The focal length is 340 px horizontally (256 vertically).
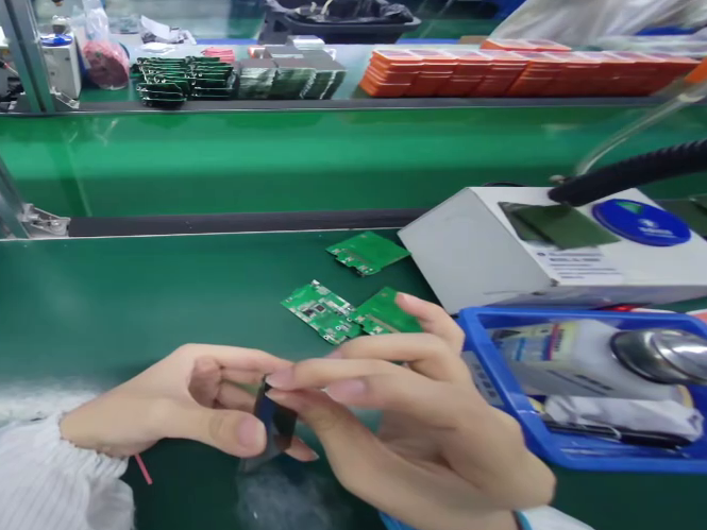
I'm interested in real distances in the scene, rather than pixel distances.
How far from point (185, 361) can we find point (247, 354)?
38 mm

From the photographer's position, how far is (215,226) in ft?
1.26

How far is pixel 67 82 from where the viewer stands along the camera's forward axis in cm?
39.5

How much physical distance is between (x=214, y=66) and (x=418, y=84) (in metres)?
0.37

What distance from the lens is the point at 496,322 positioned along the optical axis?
18.18 inches

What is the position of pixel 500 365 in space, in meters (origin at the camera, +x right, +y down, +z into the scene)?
(0.094, 0.098, 0.364)

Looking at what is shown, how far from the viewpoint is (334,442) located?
0.17m

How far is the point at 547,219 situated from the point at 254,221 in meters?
0.25

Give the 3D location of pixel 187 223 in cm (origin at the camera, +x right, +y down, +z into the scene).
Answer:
(-16.7, -6.0, 36.4)

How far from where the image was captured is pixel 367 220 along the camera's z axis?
1.625 ft

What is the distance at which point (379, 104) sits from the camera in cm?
74.5

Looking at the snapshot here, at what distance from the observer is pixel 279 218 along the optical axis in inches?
17.46

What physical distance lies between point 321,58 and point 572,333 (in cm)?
65.7

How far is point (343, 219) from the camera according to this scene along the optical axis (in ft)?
1.57

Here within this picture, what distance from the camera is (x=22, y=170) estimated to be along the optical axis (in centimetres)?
48.0

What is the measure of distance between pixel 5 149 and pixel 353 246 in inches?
26.44

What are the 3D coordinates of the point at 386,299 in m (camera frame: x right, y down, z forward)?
(0.028, 0.046, 0.424)
